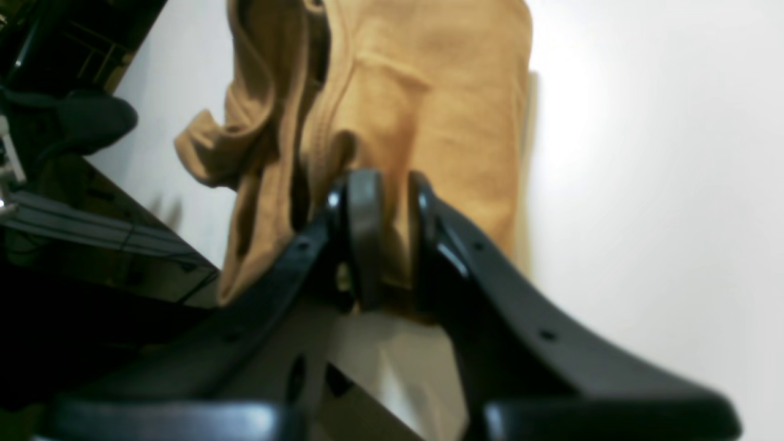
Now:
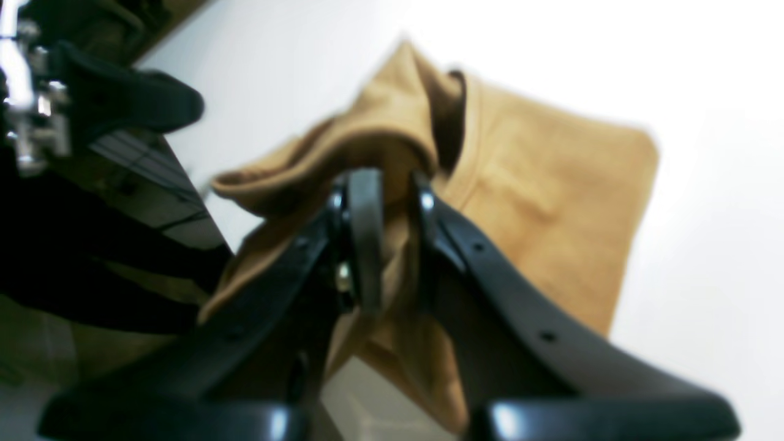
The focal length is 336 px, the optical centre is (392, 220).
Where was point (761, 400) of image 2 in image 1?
[696, 180]
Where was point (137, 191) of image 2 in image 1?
[144, 277]
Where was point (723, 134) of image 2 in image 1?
out of view
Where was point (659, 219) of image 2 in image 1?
[562, 69]
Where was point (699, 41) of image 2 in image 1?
out of view
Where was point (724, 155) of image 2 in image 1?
out of view
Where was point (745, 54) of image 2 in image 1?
out of view
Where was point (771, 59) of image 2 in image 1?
out of view
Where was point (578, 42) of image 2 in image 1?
out of view
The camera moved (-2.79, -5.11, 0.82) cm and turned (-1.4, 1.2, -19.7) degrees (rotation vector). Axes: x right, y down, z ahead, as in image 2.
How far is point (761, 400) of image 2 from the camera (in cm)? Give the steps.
Match in image 1: (696, 180)
Lens distortion: too large to triangulate
Estimated depth ≈ 13.5 cm
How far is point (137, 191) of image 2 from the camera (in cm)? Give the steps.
Match in image 1: (144, 277)
Lens distortion: small
Corrected for the turn = (144, 277) rotated by (1.4, -1.2, 19.7) degrees = (130, 180)
Parallax in y = 180 − 191 = -11 px
Pixels from centre = 180 − 220 = -40 px
Depth = (focal length × move down − pixels from centre × move ahead) ÷ parallax = (336 × (-5.11) − (-40) × 0.82) ÷ (-11) = (-1716.96 − (-32.8)) ÷ (-11) = -1684.16 ÷ (-11) = 153.1 cm
